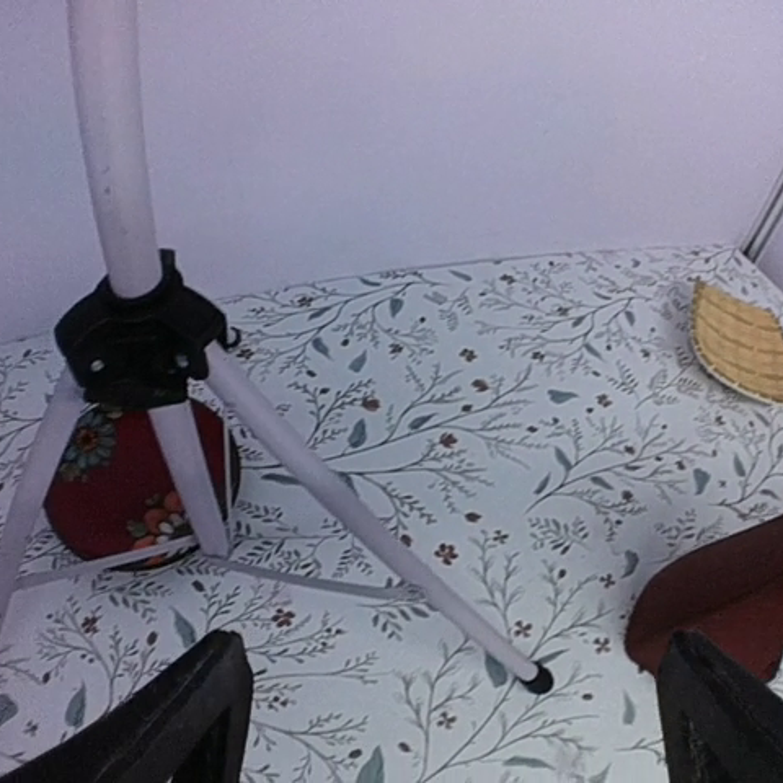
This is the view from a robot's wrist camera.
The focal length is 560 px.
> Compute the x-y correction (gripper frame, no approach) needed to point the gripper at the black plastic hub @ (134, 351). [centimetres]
Left: 10.7 cm; up: 2.6 cm.
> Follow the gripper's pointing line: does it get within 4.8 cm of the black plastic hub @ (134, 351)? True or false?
False.
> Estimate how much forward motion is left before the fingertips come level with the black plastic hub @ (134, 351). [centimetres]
9.1 cm.
